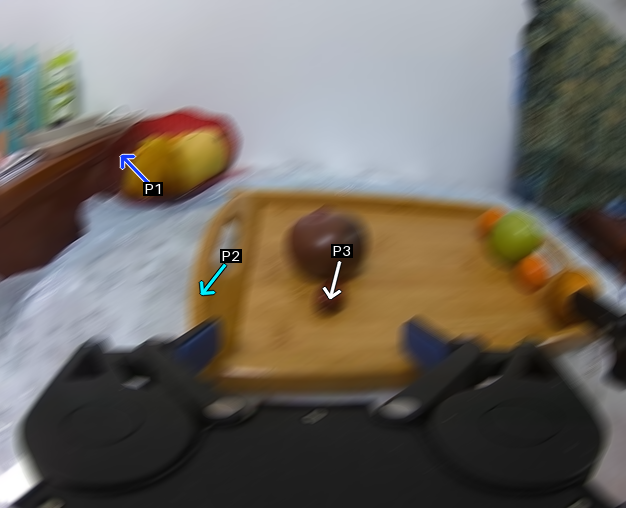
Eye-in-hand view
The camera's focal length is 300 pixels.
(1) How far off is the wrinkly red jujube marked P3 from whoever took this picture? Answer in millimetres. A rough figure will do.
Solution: 204
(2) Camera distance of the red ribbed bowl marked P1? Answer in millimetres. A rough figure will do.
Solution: 391
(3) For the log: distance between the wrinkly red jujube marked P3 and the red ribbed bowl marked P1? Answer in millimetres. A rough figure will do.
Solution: 410
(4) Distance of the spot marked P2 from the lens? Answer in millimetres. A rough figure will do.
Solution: 181
